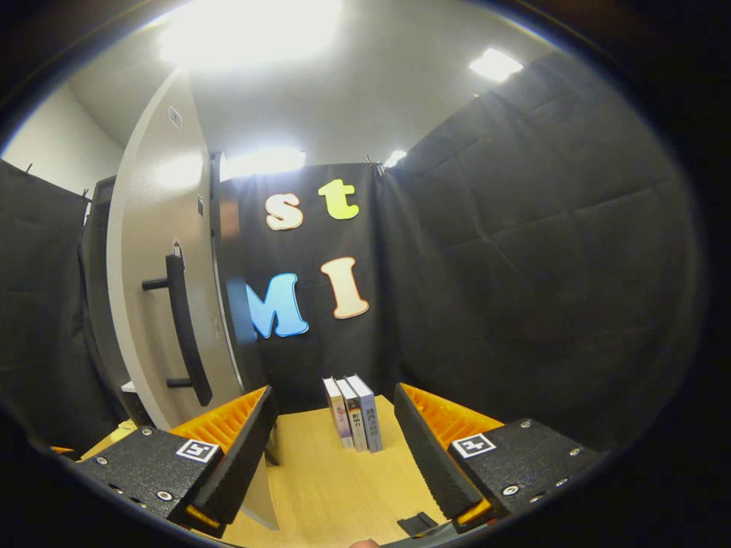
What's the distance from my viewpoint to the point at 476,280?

Looks like 0.734 metres.

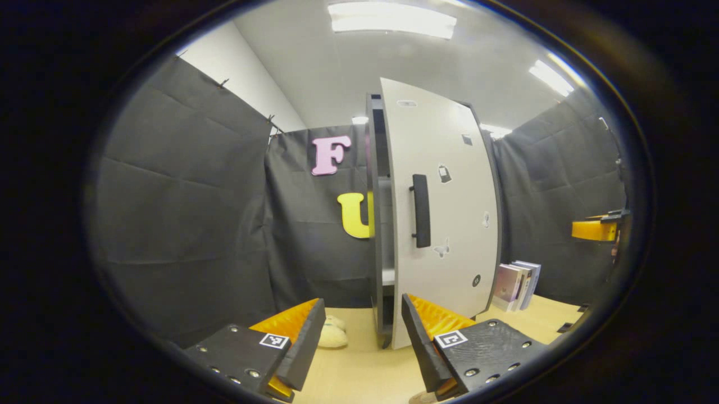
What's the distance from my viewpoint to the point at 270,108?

Looks like 1.674 metres.

